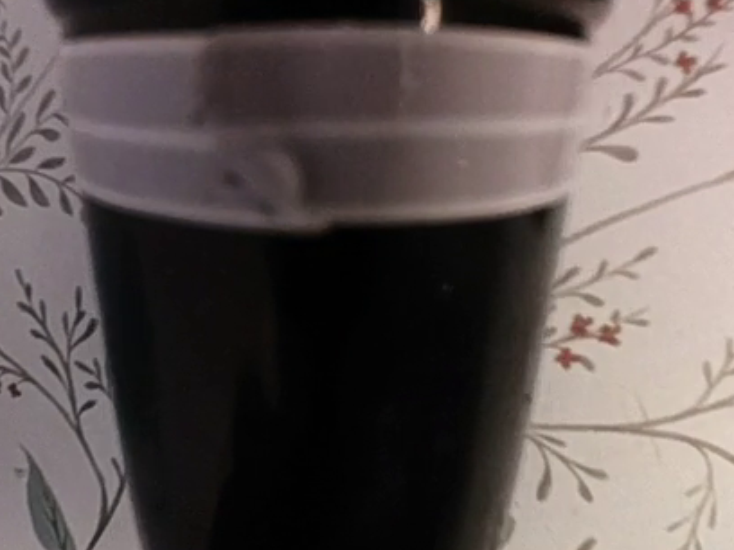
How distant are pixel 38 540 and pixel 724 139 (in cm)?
18.6

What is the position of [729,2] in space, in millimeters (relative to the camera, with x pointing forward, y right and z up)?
(89, 65, 47)

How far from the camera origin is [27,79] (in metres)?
0.119

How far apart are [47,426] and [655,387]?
134mm

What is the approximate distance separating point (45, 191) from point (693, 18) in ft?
0.443

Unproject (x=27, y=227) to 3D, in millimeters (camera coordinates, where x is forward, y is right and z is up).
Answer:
(124, -77, 10)

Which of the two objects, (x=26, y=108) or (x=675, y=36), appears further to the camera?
(x=26, y=108)

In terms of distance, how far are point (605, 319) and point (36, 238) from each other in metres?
0.119

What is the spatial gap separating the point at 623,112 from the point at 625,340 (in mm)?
40

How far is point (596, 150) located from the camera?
3.88 inches

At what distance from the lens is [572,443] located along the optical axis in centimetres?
10.8

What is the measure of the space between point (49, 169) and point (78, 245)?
18 mm

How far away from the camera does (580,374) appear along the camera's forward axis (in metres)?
0.106

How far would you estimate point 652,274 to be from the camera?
0.328 feet

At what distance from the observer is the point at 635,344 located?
10.3 cm

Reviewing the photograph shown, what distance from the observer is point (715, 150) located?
9.4 centimetres

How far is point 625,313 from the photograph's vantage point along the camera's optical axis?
0.335 ft

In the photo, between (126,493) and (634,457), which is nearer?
(634,457)

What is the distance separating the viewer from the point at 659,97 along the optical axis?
9.5 cm

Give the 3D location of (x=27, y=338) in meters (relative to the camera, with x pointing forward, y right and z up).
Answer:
(0.130, -0.080, -0.016)

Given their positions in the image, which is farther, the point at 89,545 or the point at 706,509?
the point at 89,545
